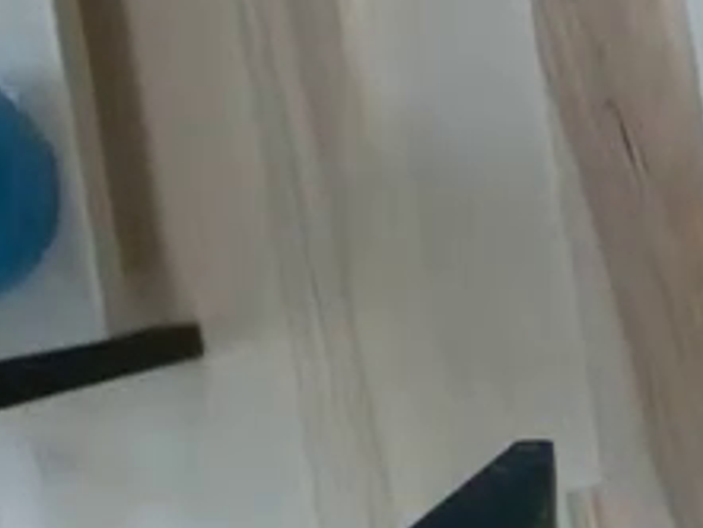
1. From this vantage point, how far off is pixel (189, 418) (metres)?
0.331 m
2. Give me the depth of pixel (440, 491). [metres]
0.302 m
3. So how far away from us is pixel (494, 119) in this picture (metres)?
0.298 m
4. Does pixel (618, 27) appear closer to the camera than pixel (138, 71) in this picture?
yes
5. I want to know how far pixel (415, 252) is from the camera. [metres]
0.306 m
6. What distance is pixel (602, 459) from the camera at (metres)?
0.285 m
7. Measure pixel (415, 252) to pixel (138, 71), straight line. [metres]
0.103 m
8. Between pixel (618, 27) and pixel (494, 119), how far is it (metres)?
0.044 m
